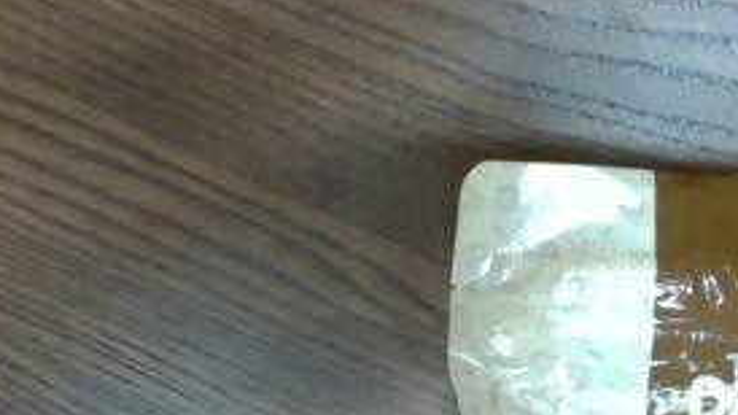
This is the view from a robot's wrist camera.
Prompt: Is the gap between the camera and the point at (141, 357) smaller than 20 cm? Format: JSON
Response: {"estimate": false}

